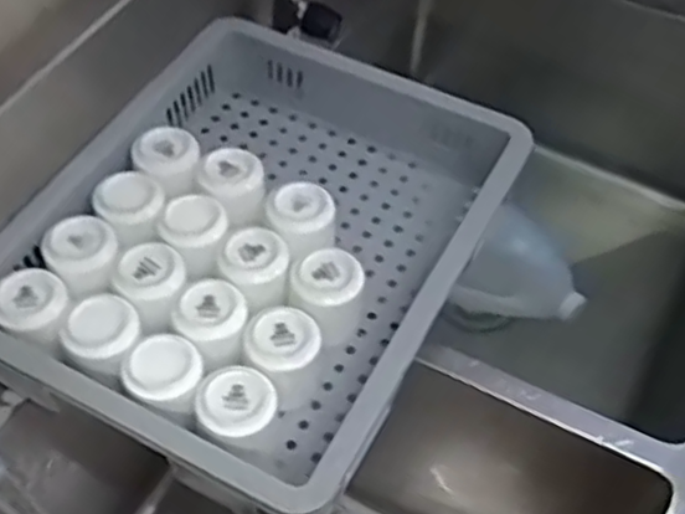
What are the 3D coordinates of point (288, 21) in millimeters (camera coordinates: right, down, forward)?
(-63, -260, 950)

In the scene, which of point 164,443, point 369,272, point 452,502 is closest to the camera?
point 164,443

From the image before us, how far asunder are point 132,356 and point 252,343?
0.311 ft

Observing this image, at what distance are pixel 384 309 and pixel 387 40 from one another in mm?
600

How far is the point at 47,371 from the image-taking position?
599mm

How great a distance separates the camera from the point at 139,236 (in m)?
0.712

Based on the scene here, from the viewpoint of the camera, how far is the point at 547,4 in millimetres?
1130

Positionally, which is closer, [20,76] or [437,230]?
[20,76]

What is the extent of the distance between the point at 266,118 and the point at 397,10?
407 millimetres

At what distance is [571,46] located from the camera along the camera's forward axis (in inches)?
45.40

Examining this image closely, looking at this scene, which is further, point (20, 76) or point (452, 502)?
point (452, 502)

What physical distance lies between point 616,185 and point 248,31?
594 mm

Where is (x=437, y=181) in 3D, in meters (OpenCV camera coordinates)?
(0.095, -0.073, 0.854)

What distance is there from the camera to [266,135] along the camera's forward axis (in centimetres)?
88.1

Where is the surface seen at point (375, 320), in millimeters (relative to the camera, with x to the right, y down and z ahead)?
(29, 61, 741)

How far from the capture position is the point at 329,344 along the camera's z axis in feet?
2.319

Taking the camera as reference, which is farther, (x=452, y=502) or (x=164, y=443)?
(x=452, y=502)

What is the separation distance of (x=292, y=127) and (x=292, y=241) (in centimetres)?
20.8

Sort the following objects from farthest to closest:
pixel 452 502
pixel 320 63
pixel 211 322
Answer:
pixel 452 502 > pixel 320 63 > pixel 211 322

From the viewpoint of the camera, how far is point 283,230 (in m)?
0.717

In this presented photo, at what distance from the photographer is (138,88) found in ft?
2.818

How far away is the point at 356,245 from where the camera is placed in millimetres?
797

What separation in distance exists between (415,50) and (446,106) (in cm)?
44.6
